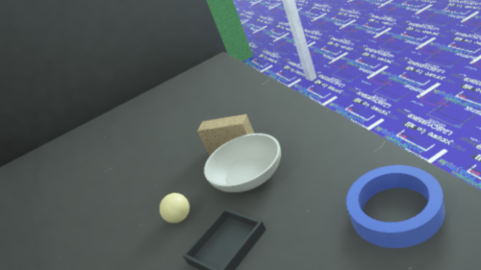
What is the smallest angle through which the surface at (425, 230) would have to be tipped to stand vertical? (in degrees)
0

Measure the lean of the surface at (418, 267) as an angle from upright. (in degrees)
90

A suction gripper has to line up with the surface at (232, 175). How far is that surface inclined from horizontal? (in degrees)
1

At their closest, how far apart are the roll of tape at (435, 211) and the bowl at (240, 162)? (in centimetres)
11.3

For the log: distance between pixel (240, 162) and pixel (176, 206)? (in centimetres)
12.2

